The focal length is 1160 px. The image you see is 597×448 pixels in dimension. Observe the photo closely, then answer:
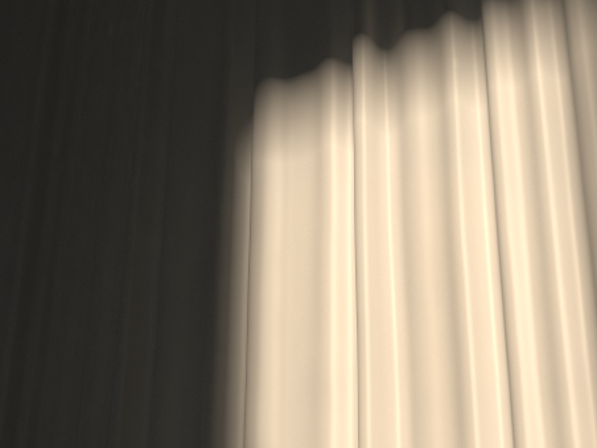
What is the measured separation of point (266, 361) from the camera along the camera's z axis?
5.00 meters

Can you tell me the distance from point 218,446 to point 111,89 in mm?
2281

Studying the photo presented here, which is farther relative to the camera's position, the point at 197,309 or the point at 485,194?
the point at 197,309

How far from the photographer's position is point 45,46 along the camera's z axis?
6828 millimetres

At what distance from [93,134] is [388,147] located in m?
1.95

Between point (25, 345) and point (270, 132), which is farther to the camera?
point (25, 345)

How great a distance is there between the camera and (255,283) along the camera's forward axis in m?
5.17

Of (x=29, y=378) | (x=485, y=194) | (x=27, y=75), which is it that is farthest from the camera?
(x=27, y=75)

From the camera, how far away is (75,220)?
613cm

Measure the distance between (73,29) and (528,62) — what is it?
3029 millimetres

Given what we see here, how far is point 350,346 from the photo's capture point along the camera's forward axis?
4851 mm

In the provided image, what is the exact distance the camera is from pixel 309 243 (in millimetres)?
5159

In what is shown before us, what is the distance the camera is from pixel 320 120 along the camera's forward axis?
538 centimetres

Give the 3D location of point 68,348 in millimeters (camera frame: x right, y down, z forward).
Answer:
(-1141, 619, 5814)

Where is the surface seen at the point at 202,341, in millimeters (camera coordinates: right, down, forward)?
(-435, 538, 5310)

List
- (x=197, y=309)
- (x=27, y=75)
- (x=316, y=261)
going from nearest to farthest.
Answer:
(x=316, y=261) < (x=197, y=309) < (x=27, y=75)

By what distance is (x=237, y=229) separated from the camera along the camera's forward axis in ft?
18.0

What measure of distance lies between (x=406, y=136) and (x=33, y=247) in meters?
2.31

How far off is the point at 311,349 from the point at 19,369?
1.83 meters

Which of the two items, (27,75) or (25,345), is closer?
(25,345)

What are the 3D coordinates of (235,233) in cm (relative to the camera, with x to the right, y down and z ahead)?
(-29, 5, 547)

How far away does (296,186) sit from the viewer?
5345 millimetres

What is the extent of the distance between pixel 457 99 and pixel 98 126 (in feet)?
7.47
